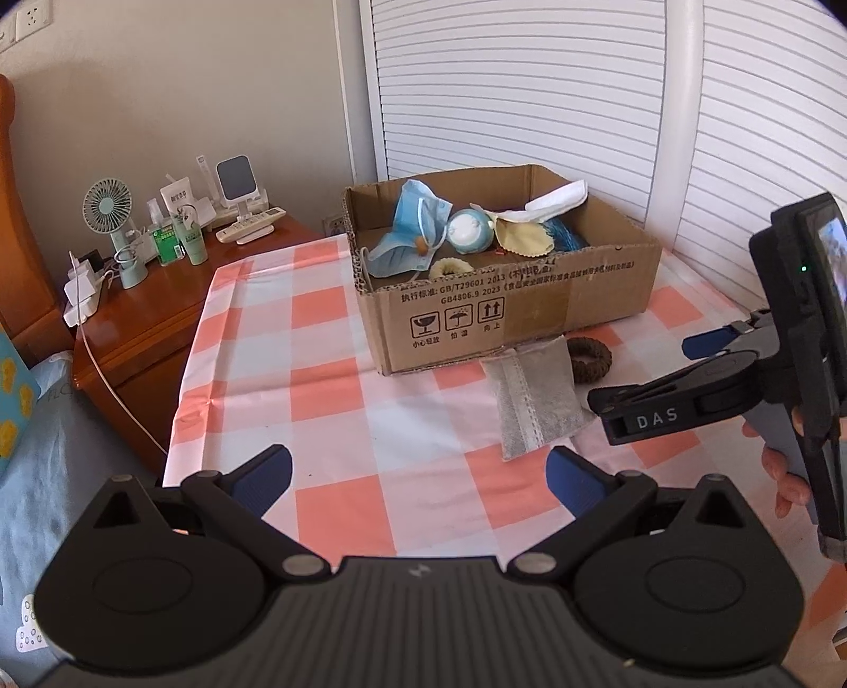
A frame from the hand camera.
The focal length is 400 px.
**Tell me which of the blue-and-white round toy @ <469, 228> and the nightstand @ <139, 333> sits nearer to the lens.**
The blue-and-white round toy

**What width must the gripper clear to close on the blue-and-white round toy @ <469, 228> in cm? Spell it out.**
Four centimetres

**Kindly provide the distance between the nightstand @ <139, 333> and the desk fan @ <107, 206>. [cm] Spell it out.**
Twenty-seven centimetres

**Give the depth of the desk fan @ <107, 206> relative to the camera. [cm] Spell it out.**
Forty-nine centimetres

